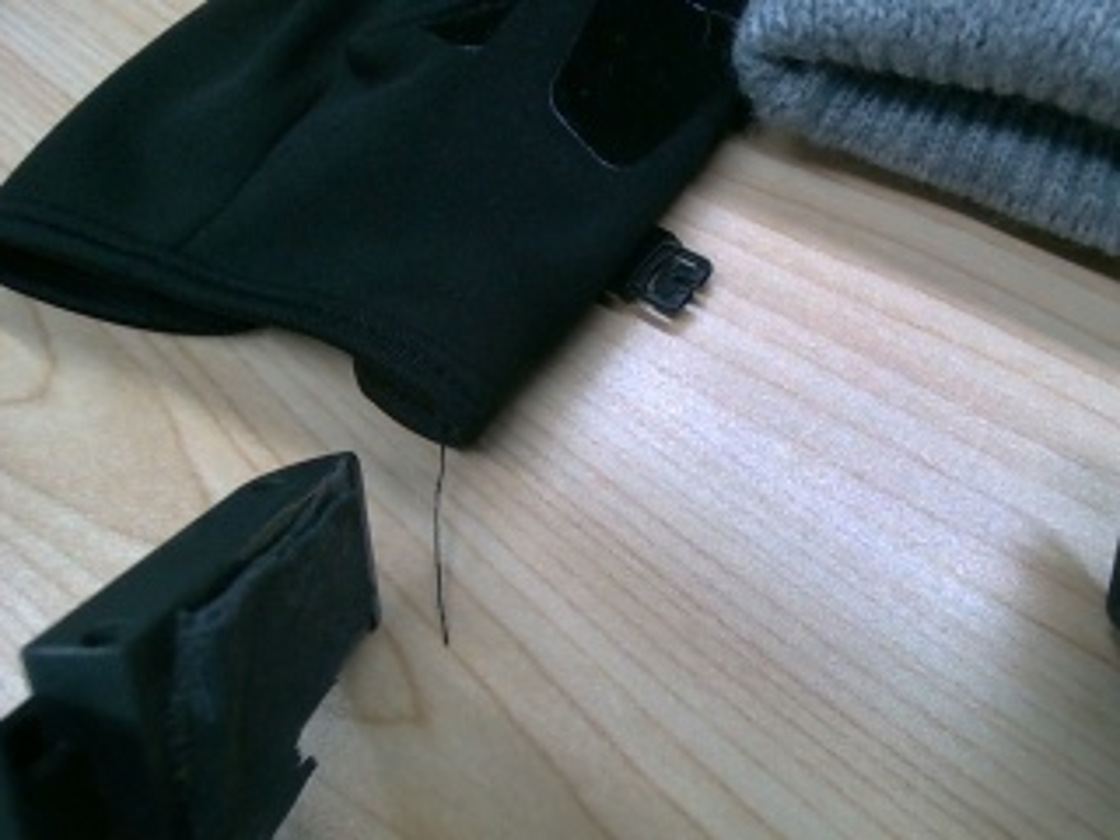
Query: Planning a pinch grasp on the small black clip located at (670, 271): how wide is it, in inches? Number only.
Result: 0.4
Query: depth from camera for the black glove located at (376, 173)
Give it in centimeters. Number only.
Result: 10.8
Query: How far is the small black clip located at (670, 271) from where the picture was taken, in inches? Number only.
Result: 4.6
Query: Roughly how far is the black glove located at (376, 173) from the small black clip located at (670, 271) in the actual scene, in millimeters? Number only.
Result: 45
